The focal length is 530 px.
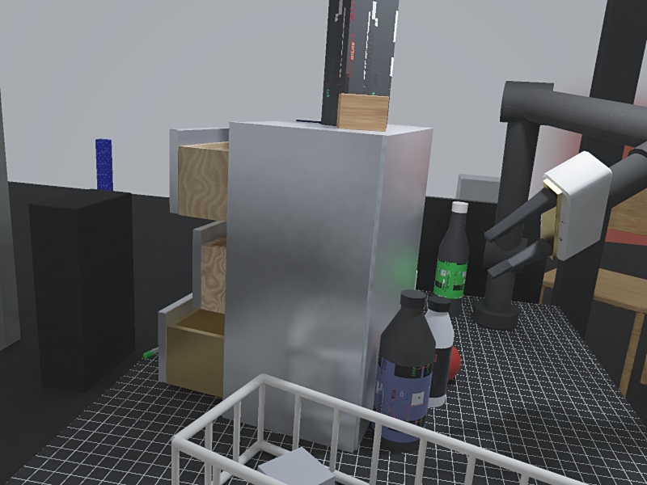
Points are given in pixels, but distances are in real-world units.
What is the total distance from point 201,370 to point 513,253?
2.018ft

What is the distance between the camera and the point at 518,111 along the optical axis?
85.3 cm

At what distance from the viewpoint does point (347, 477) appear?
0.584 meters

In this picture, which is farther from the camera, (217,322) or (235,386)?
(217,322)

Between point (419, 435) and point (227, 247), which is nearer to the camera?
point (419, 435)

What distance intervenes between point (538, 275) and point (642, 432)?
69.9 centimetres

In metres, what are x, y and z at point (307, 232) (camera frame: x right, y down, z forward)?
(-0.018, -0.011, 0.600)

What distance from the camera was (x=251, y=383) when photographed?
23.30 inches

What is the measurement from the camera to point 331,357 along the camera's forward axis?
2.051 feet

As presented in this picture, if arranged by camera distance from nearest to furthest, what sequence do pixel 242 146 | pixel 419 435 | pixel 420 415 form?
pixel 419 435
pixel 242 146
pixel 420 415

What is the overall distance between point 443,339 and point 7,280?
7.036ft

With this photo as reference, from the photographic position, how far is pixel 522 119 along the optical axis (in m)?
0.862

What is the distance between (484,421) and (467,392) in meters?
0.075

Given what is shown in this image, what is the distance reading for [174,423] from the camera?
676 mm

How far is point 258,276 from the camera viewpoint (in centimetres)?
63.3

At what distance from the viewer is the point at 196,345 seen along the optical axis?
713 mm

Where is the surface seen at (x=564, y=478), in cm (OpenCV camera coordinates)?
(21.3, 20.8, 47.2)
